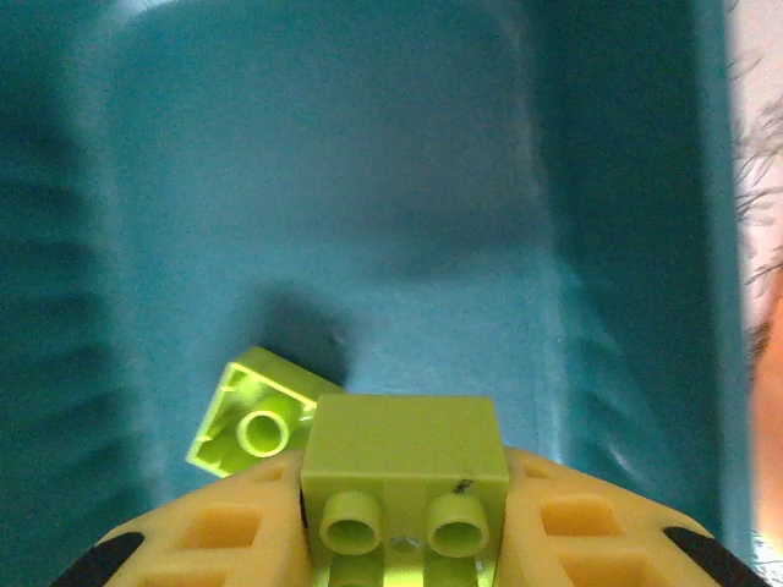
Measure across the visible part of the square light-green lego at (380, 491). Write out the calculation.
Actual size ~ 3.0 cm
Endpoints: (302, 491), (507, 491)
Size in the image = 507 - 302 = 205 px
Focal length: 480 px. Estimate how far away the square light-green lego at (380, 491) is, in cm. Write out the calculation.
Depth = focal length * actual size / size in the image = 480 * 3.0 / 205 = 7.0 cm
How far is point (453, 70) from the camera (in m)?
0.136
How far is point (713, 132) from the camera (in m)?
0.079
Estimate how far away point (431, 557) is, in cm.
7.5
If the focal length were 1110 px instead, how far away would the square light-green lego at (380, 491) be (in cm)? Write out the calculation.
Depth = focal length * actual size / size in the image = 1110 * 3.0 / 205 = 16.2 cm
